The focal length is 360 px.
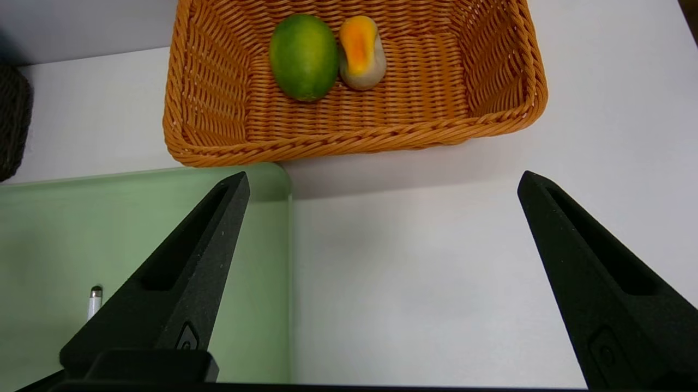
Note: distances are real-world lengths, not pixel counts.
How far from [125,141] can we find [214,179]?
0.410ft

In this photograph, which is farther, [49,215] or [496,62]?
[49,215]

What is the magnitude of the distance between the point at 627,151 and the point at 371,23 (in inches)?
10.81

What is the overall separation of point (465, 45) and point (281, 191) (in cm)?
23.7

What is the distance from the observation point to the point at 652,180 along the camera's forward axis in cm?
32.8

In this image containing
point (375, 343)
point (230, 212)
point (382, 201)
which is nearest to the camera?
point (230, 212)

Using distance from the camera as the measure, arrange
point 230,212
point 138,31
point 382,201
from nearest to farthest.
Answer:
point 230,212 → point 382,201 → point 138,31

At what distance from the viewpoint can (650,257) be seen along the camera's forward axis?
30.5 centimetres

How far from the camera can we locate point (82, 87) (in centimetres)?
42.9

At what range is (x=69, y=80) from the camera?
1.421 feet

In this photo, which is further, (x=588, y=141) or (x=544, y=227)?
(x=588, y=141)

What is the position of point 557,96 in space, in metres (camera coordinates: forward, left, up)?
(0.369, -0.214, 0.109)

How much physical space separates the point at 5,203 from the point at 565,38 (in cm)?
63.7

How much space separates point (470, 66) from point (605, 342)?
1.052 feet

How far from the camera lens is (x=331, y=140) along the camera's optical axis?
26.5cm

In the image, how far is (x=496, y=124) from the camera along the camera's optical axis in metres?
0.257

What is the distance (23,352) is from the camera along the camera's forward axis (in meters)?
0.321

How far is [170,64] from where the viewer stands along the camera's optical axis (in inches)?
11.81

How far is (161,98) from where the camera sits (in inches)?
16.31

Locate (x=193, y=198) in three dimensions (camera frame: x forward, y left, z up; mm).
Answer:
(362, 162, 2)

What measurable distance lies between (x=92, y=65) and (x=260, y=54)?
228 mm

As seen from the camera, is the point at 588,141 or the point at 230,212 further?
the point at 588,141

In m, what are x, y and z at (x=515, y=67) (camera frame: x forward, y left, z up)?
(0.281, -0.130, 0.106)
